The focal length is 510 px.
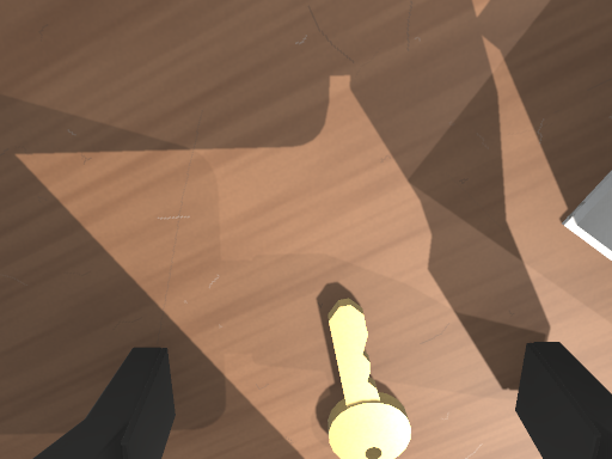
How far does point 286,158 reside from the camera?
0.097 metres

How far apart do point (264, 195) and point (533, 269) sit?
58 mm

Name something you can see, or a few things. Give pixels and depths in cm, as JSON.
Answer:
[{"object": "key", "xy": [362, 405], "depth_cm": 11.6}]

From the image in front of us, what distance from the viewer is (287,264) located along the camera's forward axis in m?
0.106

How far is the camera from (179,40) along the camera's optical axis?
0.290ft

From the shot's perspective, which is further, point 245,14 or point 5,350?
point 5,350

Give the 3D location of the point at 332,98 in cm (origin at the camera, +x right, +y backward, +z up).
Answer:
(0.5, -9.3, 2.4)

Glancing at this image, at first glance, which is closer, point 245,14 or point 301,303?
point 245,14

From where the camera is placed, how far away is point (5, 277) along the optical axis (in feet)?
0.345

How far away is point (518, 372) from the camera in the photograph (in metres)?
0.118

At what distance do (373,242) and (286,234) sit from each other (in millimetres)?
18

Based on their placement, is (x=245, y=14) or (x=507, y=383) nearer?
(x=245, y=14)

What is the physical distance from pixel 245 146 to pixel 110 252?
3.6cm

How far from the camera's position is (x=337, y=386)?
11.8cm

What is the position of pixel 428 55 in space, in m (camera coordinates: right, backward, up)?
(0.022, -0.091, 0.031)

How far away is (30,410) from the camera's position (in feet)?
0.389

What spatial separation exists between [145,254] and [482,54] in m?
0.074

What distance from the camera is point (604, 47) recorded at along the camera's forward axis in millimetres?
91
